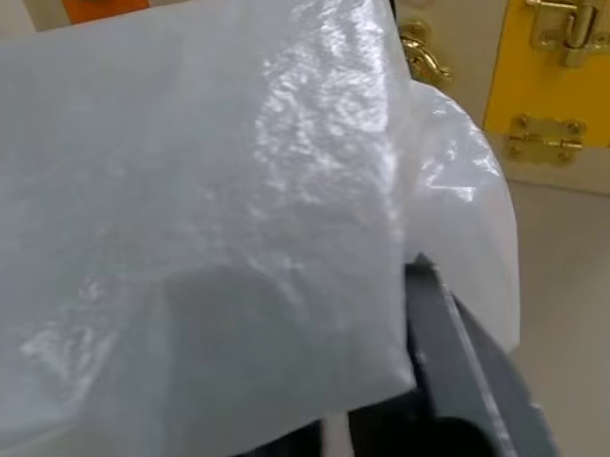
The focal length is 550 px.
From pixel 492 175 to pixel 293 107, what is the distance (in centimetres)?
4.6

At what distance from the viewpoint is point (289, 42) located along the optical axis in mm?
87

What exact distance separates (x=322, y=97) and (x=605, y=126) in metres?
0.170

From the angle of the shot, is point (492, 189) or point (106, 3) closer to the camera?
point (492, 189)

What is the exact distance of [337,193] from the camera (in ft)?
0.209

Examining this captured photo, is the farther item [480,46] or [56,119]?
[480,46]

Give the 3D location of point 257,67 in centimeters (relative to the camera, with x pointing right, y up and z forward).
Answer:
(-0.7, 2.5, 8.2)

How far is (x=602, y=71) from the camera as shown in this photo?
0.627 feet

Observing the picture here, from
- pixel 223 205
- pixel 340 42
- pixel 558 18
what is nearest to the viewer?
pixel 223 205

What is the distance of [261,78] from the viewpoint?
0.262 ft

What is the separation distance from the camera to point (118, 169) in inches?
2.88

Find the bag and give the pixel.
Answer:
(112, 234)

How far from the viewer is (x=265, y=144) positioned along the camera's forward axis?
69 mm

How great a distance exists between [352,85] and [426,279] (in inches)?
1.18

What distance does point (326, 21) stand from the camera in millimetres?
92

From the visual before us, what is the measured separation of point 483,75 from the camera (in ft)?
0.662

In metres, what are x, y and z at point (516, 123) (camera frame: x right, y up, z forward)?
(0.081, 0.040, 0.214)

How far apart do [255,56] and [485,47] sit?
13.6 cm
